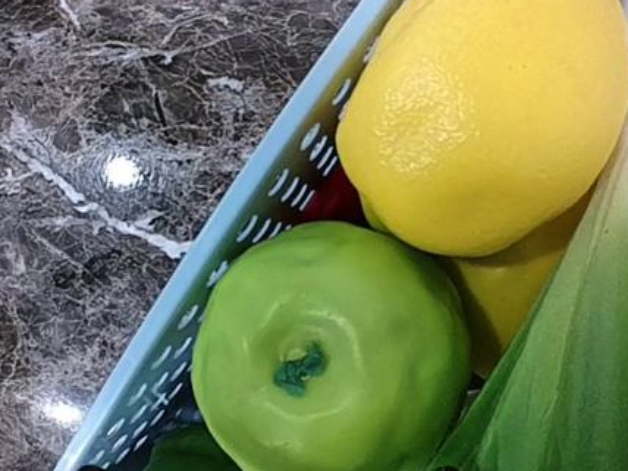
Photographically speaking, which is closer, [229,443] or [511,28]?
[511,28]

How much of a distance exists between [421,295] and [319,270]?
0.025 metres

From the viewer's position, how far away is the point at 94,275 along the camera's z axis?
0.212 metres

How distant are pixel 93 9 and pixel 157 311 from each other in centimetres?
17.4

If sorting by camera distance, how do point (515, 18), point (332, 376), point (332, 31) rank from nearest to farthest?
point (515, 18)
point (332, 376)
point (332, 31)

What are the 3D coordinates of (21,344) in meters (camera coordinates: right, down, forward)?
(-0.145, 0.054, 0.217)

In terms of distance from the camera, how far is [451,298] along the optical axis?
12.4 cm

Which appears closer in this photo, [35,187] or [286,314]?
[286,314]

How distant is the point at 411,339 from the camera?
0.111m

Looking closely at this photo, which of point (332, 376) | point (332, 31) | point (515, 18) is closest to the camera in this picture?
point (515, 18)

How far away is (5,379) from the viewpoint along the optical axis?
21.8cm

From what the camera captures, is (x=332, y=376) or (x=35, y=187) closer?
(x=332, y=376)

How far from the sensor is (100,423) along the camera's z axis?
0.124 meters

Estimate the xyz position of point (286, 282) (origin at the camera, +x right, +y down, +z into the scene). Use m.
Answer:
(-0.006, 0.011, 0.113)

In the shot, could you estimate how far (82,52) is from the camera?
0.700ft

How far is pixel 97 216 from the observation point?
0.696 ft

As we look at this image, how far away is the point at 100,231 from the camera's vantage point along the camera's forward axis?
0.212 metres

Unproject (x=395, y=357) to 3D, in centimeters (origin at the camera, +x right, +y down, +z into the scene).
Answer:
(1.8, 2.7, 10.8)

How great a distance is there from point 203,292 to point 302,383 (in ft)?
0.127

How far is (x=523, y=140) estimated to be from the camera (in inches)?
3.52

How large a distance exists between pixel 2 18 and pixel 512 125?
26.3cm

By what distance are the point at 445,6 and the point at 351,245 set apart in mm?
57

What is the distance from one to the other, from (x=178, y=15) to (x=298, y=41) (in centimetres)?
5.8
